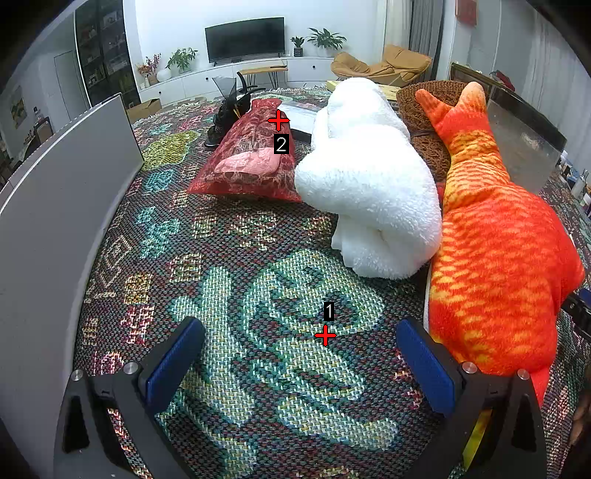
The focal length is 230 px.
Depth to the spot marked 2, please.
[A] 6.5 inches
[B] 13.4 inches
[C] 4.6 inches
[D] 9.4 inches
A
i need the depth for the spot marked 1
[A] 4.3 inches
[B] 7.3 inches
A
